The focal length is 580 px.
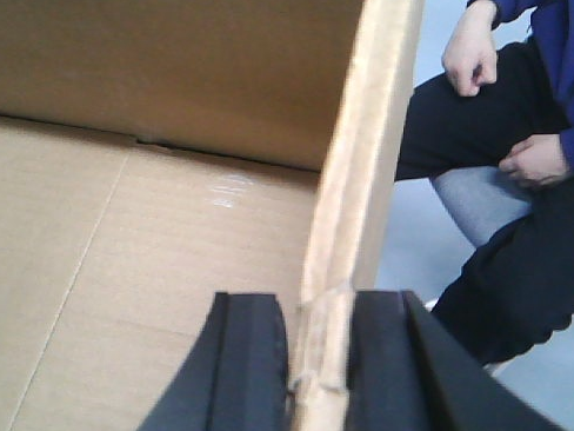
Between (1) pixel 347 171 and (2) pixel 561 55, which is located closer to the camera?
(1) pixel 347 171

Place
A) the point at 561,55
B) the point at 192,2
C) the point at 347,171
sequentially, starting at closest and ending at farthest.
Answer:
the point at 347,171, the point at 192,2, the point at 561,55

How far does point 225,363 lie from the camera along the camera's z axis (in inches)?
3.58

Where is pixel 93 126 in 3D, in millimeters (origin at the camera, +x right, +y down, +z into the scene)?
(-122, -56, 368)

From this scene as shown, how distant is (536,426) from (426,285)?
3.517ft

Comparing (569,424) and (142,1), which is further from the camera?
(569,424)

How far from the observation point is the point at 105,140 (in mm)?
368

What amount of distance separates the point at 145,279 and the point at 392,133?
21.7 centimetres

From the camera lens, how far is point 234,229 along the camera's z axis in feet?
1.094

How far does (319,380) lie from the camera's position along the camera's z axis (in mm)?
97

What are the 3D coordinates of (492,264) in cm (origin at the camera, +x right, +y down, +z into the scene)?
(28.8, 6.8, 81.5)

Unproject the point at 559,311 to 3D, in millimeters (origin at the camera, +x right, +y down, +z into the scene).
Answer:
(365, 128, 782)

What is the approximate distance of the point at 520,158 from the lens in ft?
2.730

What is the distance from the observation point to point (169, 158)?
35.9cm

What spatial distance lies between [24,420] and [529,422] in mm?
283

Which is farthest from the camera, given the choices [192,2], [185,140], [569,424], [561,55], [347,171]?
[569,424]

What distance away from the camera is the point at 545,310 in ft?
2.566

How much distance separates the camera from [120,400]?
11.60 inches

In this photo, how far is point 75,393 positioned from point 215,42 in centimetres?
18.4

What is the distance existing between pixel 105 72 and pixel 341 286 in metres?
0.244

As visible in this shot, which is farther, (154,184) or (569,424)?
(569,424)

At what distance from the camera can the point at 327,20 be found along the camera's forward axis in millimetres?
242

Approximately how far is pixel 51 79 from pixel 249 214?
13.4cm
